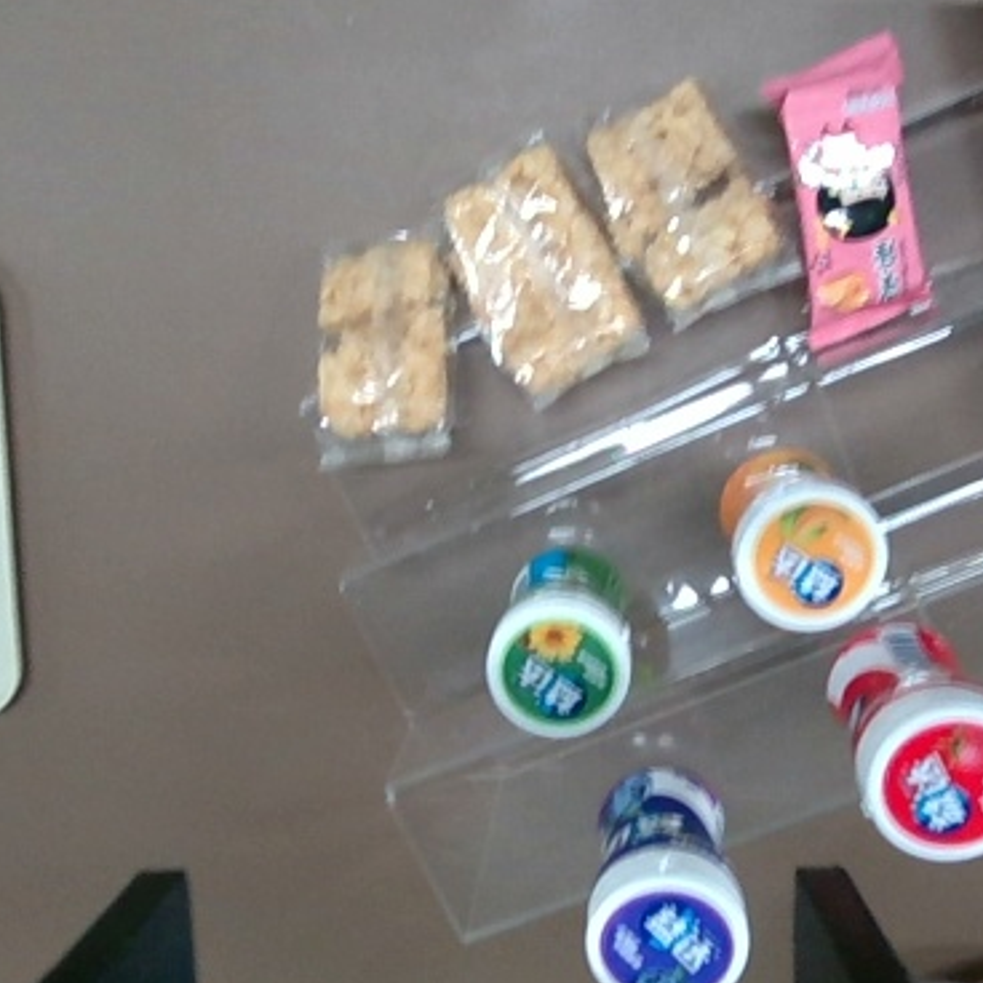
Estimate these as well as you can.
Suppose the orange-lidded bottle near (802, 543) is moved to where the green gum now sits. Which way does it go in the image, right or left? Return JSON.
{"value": "left"}
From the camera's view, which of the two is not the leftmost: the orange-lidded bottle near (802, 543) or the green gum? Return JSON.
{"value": "the orange-lidded bottle"}
